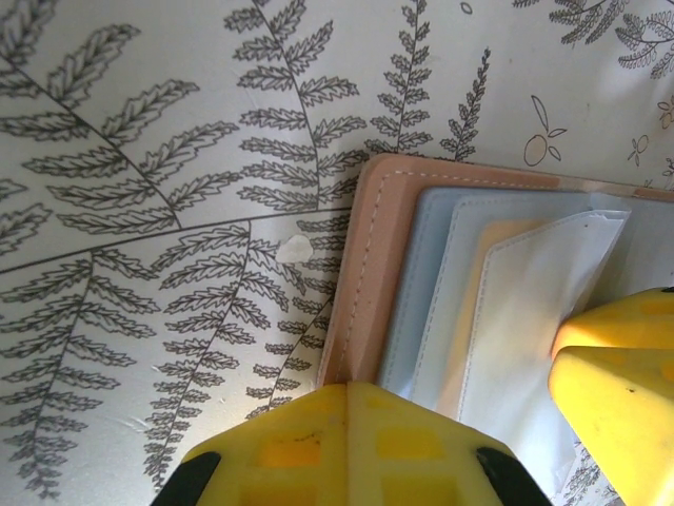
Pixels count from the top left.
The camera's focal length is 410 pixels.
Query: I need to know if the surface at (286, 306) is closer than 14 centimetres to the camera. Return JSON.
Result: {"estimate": true}
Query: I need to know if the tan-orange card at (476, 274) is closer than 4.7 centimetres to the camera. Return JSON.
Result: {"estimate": false}
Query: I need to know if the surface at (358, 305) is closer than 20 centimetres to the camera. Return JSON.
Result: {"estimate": true}
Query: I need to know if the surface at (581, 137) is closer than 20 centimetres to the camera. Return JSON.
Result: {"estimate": true}
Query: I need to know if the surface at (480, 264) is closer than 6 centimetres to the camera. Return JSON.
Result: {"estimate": false}
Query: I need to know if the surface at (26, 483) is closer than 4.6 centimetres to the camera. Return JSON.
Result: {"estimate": false}
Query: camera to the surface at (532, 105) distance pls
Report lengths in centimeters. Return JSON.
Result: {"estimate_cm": 9.7}
